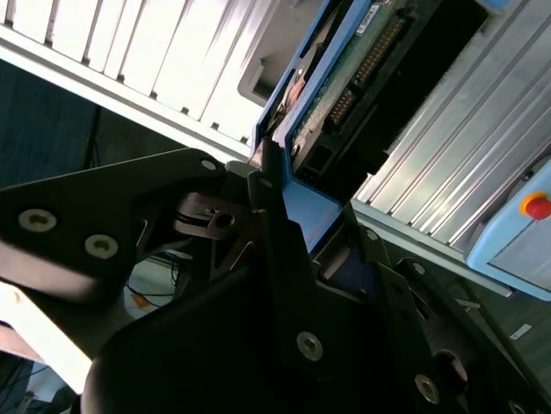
Q: between the spot at pixel (122, 236) and the spot at pixel (518, 337) which is further from camera
A: spot at pixel (518, 337)
Q: between the spot at pixel (357, 274) and the spot at pixel (113, 148) which is further from camera
A: spot at pixel (113, 148)
Q: between the spot at pixel (278, 176) and the spot at pixel (518, 344) which is further from camera
A: spot at pixel (518, 344)
Q: Check whether the distance from the camera to the spot at pixel (75, 22) exceeds 690 mm. Yes or no?
A: No.
Q: what is distance between the spot at pixel (278, 176) and the spot at pixel (122, 236)
Use mm. No need to be exact. Number only.
A: 70
